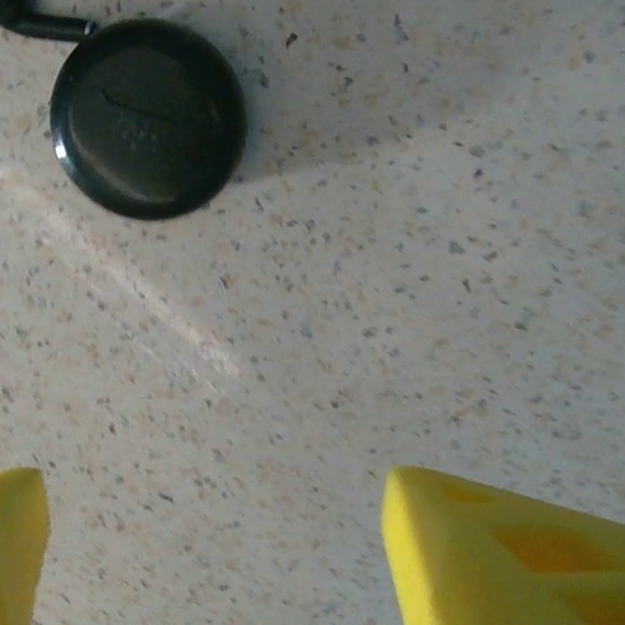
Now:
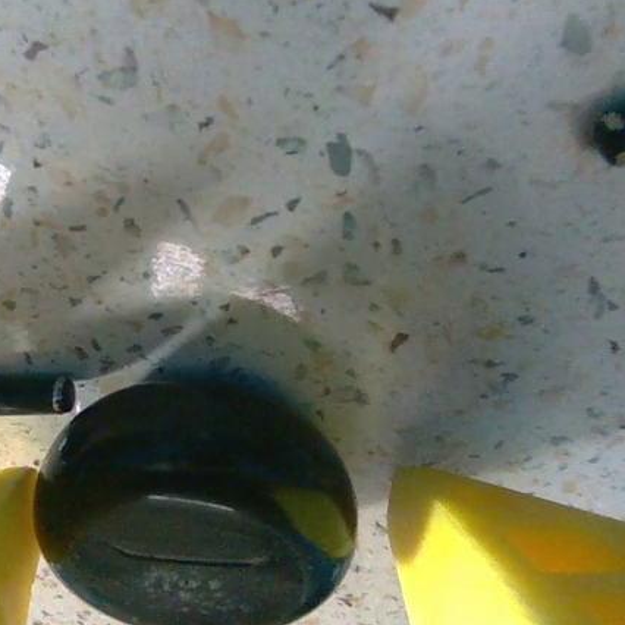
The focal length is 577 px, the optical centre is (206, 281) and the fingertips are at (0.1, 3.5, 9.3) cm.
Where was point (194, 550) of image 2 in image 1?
[150, 100]
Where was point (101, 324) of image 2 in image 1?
out of view
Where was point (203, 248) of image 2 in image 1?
out of view
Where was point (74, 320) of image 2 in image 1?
out of view
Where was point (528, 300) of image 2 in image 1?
[364, 23]
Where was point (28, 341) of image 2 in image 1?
out of view
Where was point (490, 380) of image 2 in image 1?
[338, 81]
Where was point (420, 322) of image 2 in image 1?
[305, 27]
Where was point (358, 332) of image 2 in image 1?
[270, 28]
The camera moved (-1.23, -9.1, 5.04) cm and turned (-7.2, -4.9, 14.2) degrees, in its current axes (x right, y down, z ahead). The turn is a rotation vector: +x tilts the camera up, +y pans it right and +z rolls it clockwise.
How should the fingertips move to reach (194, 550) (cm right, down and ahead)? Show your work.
Match in image 1: (150, 100)
Lens distortion: small
With the camera's turn undone = (150, 100) rotated by (7.2, 4.9, -14.2) degrees = (144, 34)
Parallax in y = 34 - 550 = -516 px
Pixels from centre = 34 - 281 = -247 px
Depth = (focal length * move down - pixels from centre * move ahead) / parallax = (577 * (-9.1) - (-247) * 5.04) / (-516) = (-5250.7 - (-1244.88)) / (-516) = -4005.82 / (-516) = 7.8 cm
Right of the camera = (x - centre x) * depth / focal length = (194 - 206) * 7.8 / 577 = -0.2 cm
Down from the camera = (y - centre y) * depth / focal length = (550 - 281) * 7.8 / 577 = 3.6 cm
Offset = (right, down, depth) - fingertips = (-0.2, 3.6, 7.8) - (0.1, 3.5, 9.3) = (-0.3, 0.1, -1.5) cm
Between the fingers? yes
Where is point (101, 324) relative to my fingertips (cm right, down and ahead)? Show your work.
Match in image 1: out of view, so can't triangulate
Estimated depth: about 8.5 cm
Right of the camera = (x - centre x) * depth / focal length = (101 - 206) * 8.5 / 577 = -1.5 cm
Down from the camera = (y - centre y) * depth / focal length = (324 - 281) * 8.5 / 577 = 0.6 cm
Offset = (right, down, depth) - fingertips = (-1.5, 0.6, 8.5) - (0.1, 3.5, 9.3) = (-1.6, -2.9, -0.8) cm
Between the fingers? no
